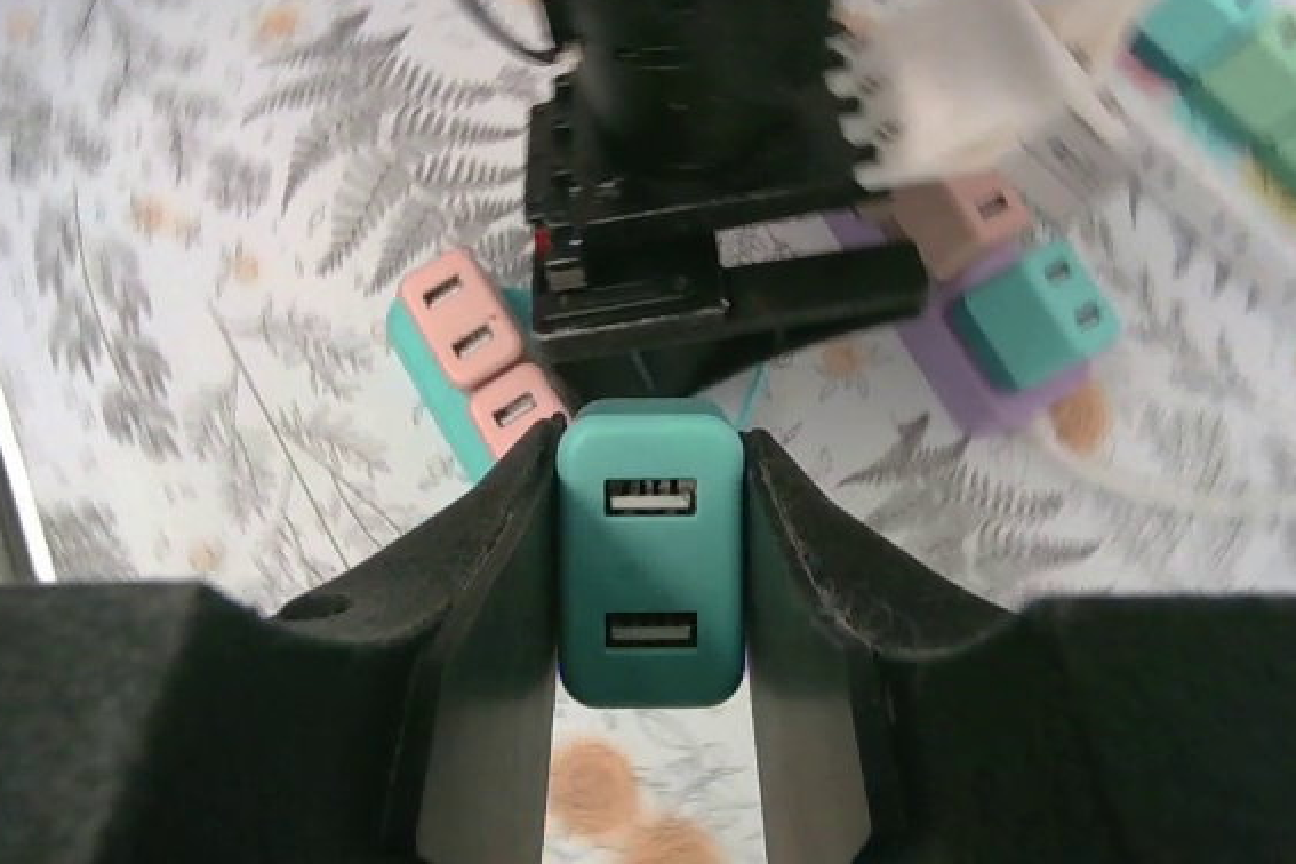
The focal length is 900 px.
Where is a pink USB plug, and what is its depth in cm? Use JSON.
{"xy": [449, 298], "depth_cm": 26.7}
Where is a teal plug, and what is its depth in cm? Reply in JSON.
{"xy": [652, 636], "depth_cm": 12.0}
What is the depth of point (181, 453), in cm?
31.5
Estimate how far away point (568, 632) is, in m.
0.120
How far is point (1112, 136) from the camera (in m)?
0.224
